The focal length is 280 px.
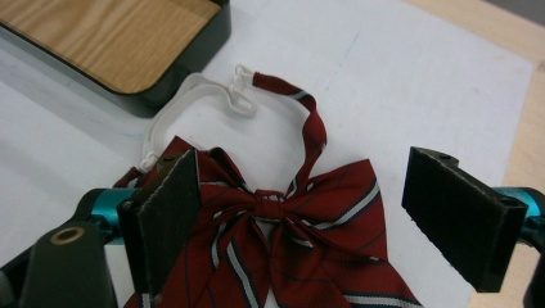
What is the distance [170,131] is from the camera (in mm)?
171

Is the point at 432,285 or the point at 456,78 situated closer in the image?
the point at 432,285

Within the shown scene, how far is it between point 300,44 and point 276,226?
12.8 centimetres

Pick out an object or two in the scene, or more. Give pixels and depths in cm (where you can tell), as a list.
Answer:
- white elastic neck strap (193, 93): 17.3 cm
- bow tie (289, 225)

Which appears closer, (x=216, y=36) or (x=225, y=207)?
(x=225, y=207)

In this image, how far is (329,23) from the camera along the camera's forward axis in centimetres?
20.7

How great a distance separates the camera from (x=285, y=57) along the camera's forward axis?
0.195m

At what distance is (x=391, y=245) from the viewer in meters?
0.155

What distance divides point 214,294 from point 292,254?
0.045 meters

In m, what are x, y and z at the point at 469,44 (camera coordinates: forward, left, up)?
(0.209, -0.149, 0.082)

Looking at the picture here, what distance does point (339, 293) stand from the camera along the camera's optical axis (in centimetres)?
14.4

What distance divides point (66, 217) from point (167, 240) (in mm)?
116

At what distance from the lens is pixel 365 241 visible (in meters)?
0.142

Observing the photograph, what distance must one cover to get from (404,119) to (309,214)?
95 millimetres

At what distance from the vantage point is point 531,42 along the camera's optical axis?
0.784ft

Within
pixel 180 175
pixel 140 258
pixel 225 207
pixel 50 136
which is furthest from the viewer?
pixel 50 136

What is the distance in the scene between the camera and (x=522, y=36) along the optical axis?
0.792ft

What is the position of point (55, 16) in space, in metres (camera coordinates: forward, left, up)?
(0.184, 0.143, 0.091)
